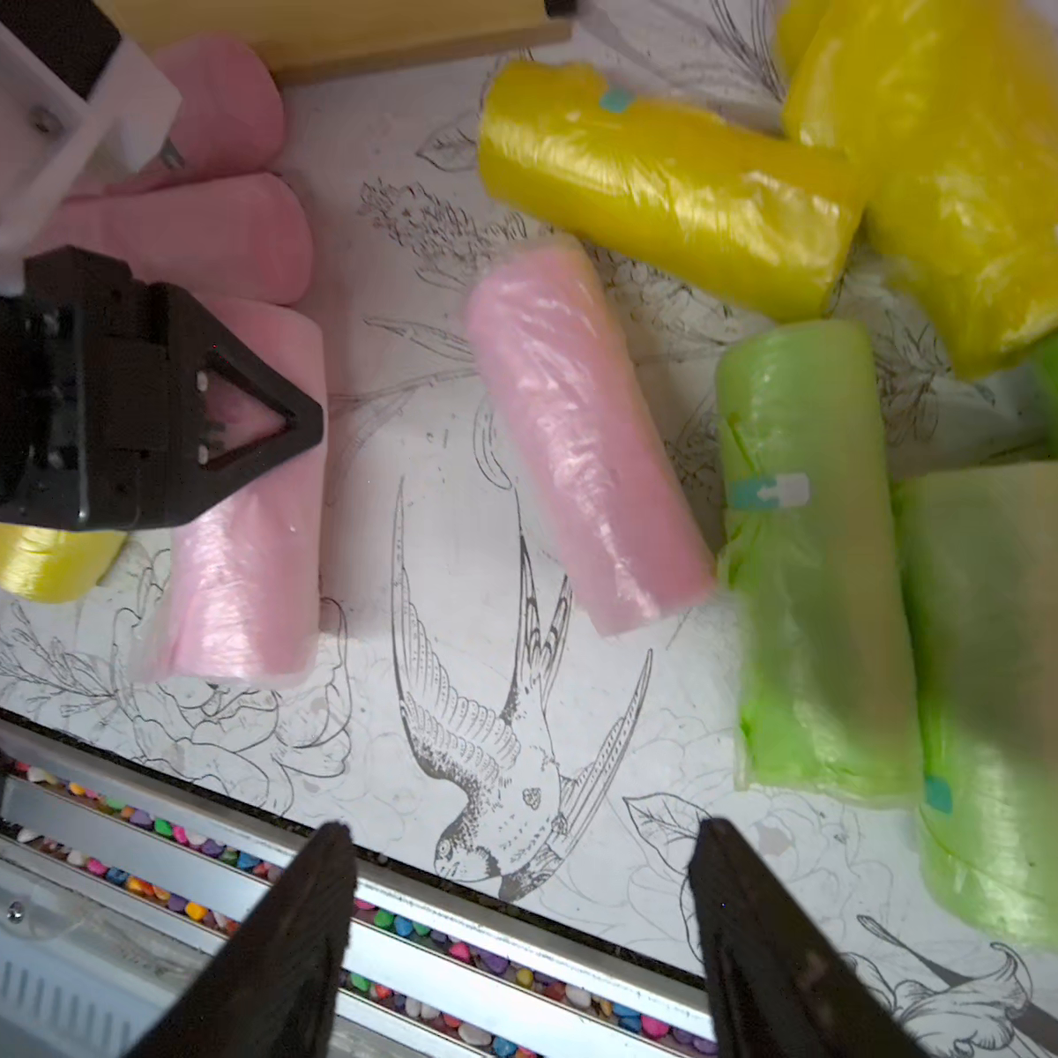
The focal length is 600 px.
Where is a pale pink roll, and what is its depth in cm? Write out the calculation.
Position in the image: (546, 336)
Edge pixels: (509, 255), (663, 615)
Apparent size = sqrt((663 - 509)^2 + (615 - 255)^2) = 392 px
Physical size: about 13.1 cm
Depth = focal length * physical size / apparent size = 600 * 13.1 / 392 = 20.1 cm
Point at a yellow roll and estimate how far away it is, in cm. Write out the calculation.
Position in the image: (710, 200)
Edge pixels: (482, 121), (847, 252)
Apparent size = sqrt((847 - 482)^2 + (252 - 121)^2) = 388 px
Physical size: about 13.8 cm
Depth = focal length * physical size / apparent size = 600 * 13.8 / 388 = 21.3 cm
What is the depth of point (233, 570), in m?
0.231
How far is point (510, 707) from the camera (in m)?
0.255
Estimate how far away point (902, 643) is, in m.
0.186
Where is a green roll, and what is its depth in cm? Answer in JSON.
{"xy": [810, 526], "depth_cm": 18.9}
